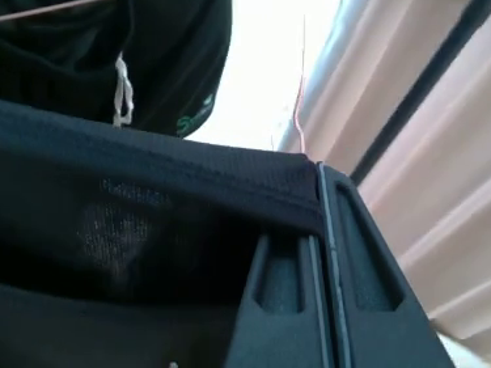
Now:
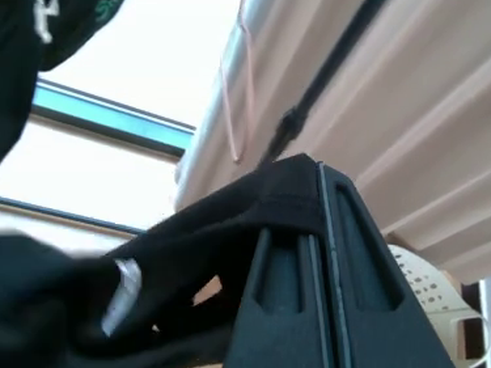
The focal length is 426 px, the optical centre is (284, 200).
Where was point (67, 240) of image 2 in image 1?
hidden
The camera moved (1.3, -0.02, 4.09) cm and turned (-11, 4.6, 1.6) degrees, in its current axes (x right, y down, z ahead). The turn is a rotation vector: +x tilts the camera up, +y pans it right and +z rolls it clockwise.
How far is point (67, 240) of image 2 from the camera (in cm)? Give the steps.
Same point in image 1: hidden, so can't triangulate
Depth ≈ 116.7 cm
